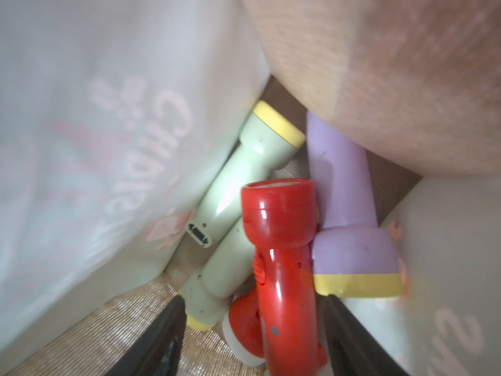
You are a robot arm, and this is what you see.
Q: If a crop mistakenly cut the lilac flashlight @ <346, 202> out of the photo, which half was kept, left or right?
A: left
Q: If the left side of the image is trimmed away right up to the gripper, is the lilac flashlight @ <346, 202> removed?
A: no
